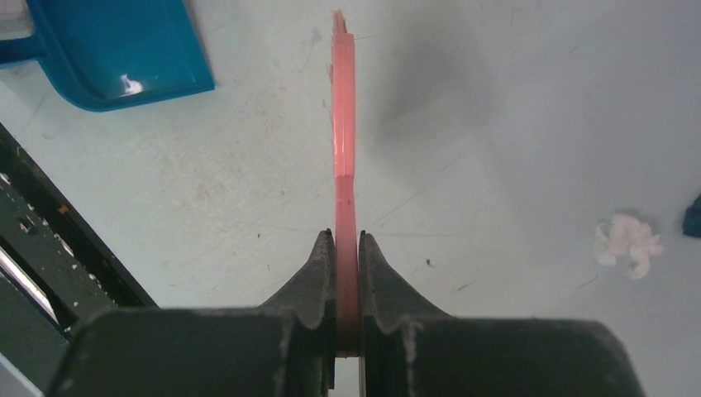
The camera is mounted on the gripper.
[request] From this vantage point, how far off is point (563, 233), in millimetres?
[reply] 366 mm
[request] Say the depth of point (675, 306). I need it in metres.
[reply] 0.398 m
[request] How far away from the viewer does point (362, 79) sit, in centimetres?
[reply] 31.5 cm
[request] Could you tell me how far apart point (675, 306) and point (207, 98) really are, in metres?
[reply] 0.540 m
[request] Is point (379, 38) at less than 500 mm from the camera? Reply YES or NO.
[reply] YES
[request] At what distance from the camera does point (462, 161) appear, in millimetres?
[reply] 340 mm
